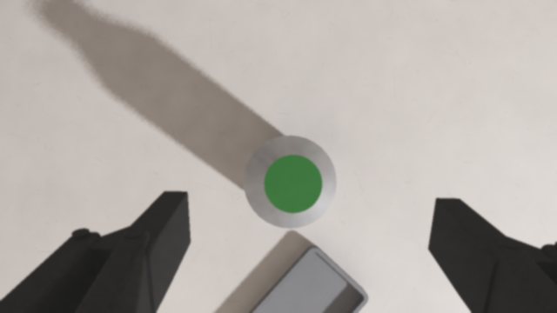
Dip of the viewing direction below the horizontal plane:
88°
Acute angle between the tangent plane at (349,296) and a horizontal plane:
0°
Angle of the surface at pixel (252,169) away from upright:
33°
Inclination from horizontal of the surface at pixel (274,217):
57°
